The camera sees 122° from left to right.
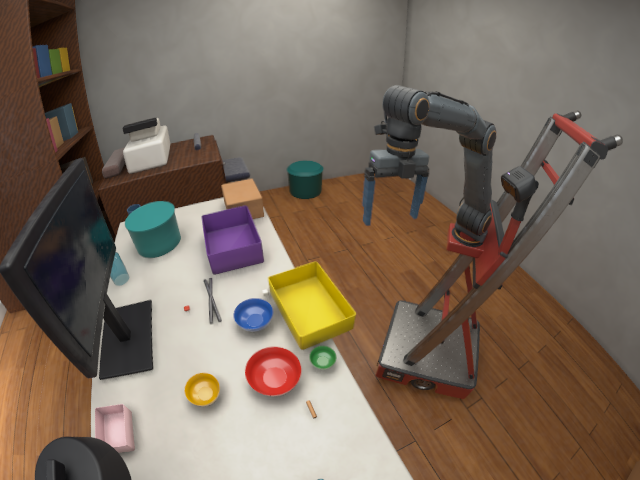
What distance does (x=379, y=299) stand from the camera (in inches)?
85.78

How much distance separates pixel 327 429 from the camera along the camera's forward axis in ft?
2.535

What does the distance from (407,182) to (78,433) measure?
4199mm

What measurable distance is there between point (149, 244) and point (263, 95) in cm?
219.2

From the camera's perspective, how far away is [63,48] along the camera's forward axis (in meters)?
1.517

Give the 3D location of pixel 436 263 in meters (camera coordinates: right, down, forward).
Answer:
(1.024, 0.207, 2.499)

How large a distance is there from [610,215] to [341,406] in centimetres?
228.8

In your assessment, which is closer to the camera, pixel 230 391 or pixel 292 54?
pixel 230 391

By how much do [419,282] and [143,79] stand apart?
314.0 centimetres

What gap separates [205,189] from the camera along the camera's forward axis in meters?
2.244

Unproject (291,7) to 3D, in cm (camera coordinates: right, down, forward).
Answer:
(-28.8, -235.0, 239.1)

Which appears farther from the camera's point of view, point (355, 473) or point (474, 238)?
point (474, 238)

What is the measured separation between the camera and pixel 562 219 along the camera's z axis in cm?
191.2

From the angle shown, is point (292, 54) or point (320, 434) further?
point (292, 54)

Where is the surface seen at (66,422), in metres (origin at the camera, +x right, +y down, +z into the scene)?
(-1.637, 1.178, 1.182)

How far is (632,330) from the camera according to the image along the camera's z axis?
1331 mm

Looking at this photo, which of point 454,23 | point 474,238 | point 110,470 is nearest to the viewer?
point 110,470

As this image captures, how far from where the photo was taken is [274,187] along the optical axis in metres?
3.564

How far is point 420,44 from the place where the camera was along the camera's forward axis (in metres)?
2.847

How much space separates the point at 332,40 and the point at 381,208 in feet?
6.401

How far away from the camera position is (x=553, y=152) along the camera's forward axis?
1.847m

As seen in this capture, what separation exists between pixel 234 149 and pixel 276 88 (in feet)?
2.637

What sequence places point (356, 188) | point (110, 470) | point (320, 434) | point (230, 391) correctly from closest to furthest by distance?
1. point (110, 470)
2. point (320, 434)
3. point (230, 391)
4. point (356, 188)
